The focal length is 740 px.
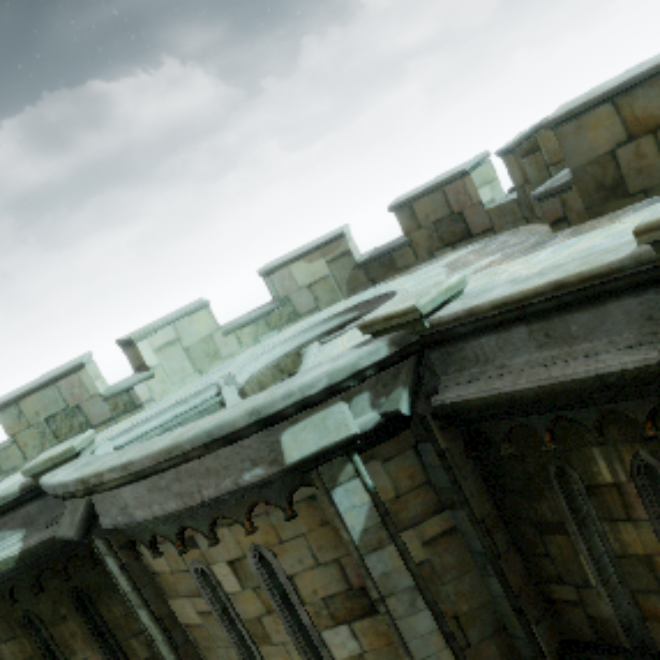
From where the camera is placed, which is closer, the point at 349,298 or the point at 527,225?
the point at 527,225

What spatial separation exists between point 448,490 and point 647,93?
5.38 m

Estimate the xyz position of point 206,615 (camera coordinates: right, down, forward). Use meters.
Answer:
(-1.68, 3.91, 9.73)

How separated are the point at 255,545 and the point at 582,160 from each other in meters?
6.64

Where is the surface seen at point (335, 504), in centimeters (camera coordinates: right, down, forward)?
(7, 202, 828)

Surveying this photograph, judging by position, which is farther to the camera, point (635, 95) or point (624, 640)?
point (635, 95)

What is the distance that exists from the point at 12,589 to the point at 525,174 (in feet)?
36.1

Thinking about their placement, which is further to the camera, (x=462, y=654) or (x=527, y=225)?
(x=527, y=225)

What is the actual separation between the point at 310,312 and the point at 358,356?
9.56m

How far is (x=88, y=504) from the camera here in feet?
31.9

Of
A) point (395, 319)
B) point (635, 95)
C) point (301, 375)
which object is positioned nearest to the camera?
point (395, 319)

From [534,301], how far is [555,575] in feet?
12.0

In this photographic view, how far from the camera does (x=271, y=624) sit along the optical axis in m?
9.18

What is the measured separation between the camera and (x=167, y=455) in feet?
27.8

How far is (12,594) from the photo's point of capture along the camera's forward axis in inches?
475

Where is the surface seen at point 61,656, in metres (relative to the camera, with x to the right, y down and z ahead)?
(-4.60, 5.62, 12.17)

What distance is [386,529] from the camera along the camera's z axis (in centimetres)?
832

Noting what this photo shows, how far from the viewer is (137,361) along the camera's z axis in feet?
52.0

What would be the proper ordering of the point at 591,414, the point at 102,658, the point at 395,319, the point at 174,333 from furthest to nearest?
the point at 174,333 > the point at 102,658 > the point at 395,319 > the point at 591,414

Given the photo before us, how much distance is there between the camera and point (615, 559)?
25.6ft

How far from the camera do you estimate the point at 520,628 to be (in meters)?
8.69

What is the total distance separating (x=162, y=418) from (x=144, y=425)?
0.33m

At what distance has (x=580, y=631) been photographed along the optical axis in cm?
864
